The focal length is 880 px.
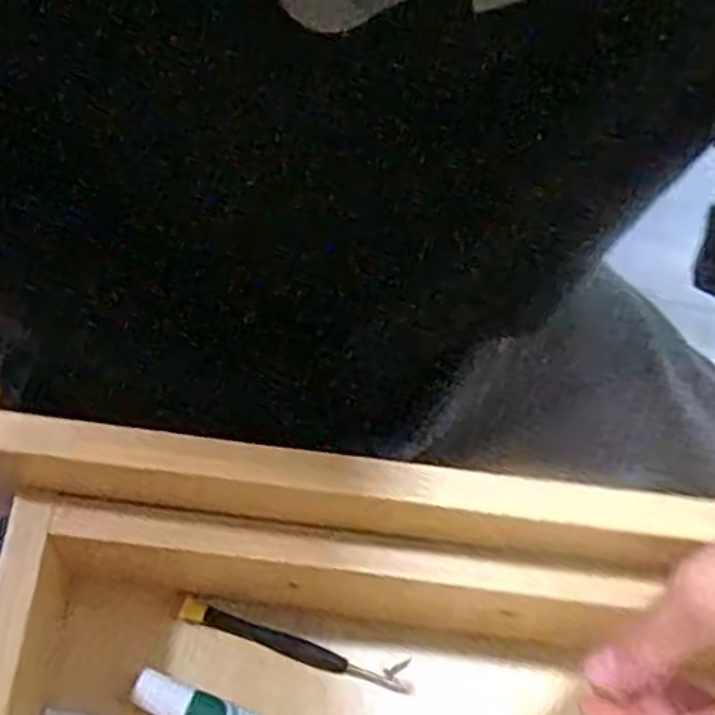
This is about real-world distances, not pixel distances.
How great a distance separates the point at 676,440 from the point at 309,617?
223mm

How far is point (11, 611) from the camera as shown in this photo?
340 mm

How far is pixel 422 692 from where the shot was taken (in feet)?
1.396

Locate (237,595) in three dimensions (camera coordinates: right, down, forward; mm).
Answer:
(-60, 115, 431)

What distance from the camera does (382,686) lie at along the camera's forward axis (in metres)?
0.425

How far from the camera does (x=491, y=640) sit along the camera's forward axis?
432 millimetres

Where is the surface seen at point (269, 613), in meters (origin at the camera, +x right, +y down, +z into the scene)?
(-0.045, 0.124, 0.432)

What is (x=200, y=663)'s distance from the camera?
41.5 centimetres

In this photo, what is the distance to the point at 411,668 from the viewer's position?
0.429m

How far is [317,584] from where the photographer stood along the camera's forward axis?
44.1 centimetres

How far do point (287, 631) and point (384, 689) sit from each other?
0.051 meters

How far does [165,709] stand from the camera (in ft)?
1.281

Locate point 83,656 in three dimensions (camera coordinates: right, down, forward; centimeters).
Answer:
(-13.0, 14.0, 40.5)

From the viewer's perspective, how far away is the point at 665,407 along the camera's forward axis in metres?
0.518
